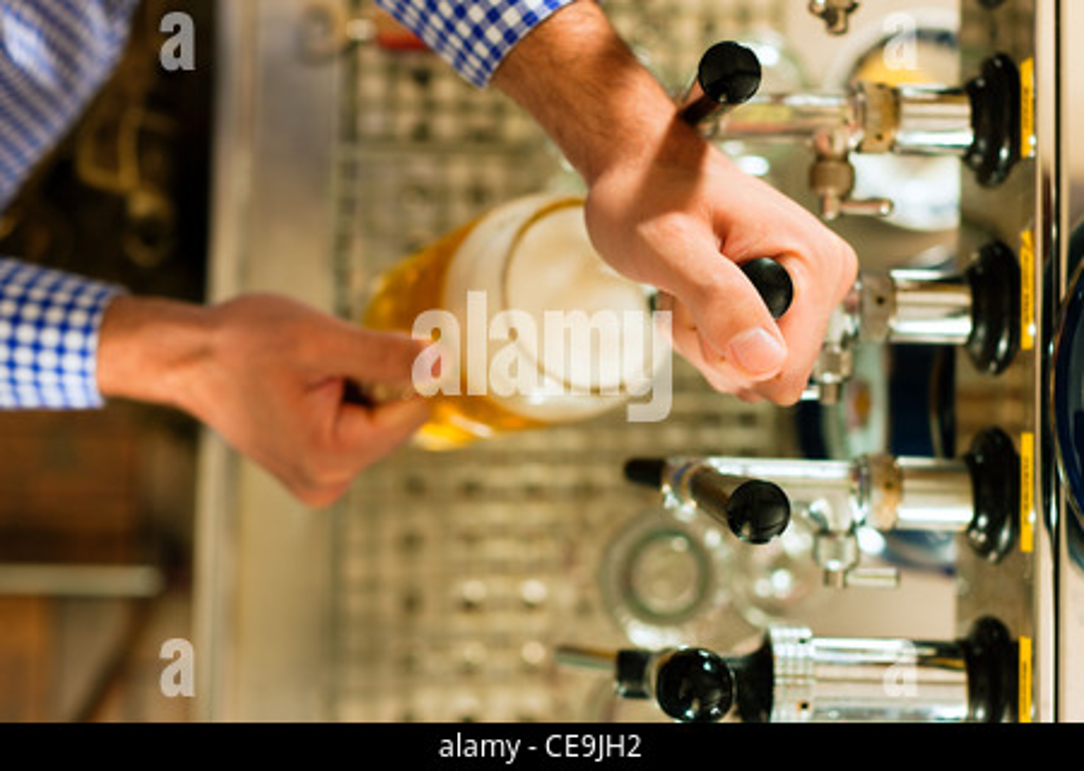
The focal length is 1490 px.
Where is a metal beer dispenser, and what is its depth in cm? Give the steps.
Location: (822, 680)
Edges: (562, 661), (1015, 680)
Apparent size = √((1015 - 562)² + (680 - 661)²) = 453 px
Actual size ≈ 20.6 cm
Depth = focal length × actual size / apparent size = 1490 × 20.6 / 453 = 67.8 cm
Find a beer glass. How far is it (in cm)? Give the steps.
Location: (521, 324)
Edges: (372, 299), (666, 348)
Apparent size = √((666 - 372)² + (348 - 299)²) = 298 px
Actual size ≈ 13.8 cm
Depth = focal length × actual size / apparent size = 1490 × 13.8 / 298 = 69.0 cm
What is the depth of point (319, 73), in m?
1.001
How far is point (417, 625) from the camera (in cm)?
99.1
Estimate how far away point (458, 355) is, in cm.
70.9
